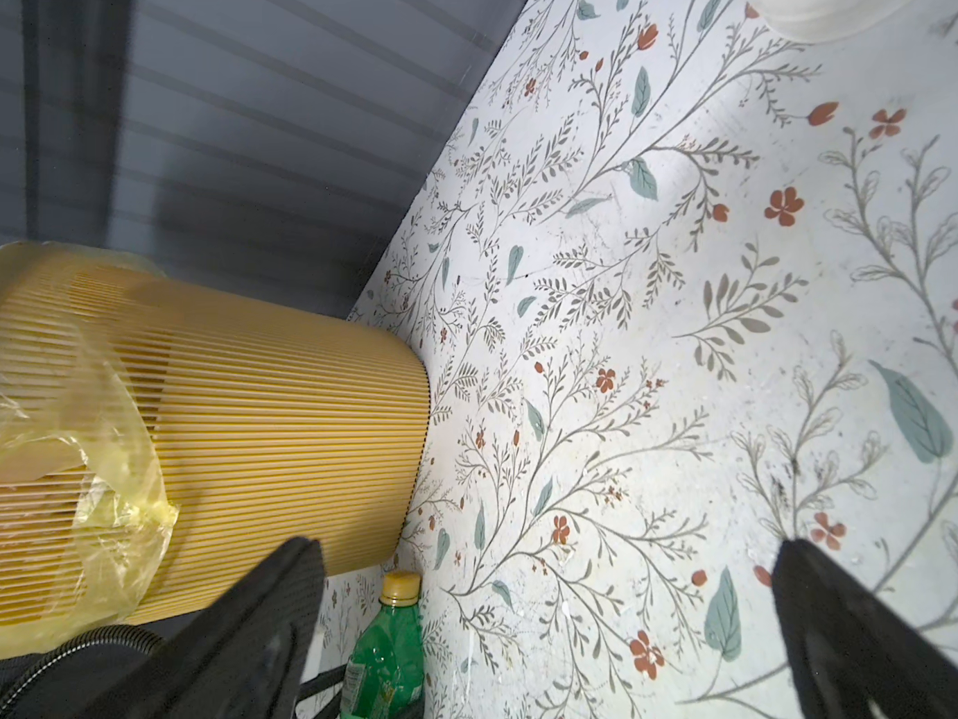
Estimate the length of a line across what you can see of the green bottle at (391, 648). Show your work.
Real size ≈ 5.5 cm
Opposite edges: (355, 645), (423, 652)
Size in the image = √((423 - 355)² + (652 - 645)²) = 68 px
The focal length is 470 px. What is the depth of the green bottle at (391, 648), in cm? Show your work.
Depth = focal length × real size / size in the image = 470 × 5.5 / 68 = 38.0 cm
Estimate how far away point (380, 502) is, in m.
0.414
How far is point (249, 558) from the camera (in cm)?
35.3
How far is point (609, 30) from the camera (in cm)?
32.6
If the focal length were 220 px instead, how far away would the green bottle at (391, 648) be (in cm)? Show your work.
Depth = focal length × real size / size in the image = 220 × 5.5 / 68 = 17.8 cm
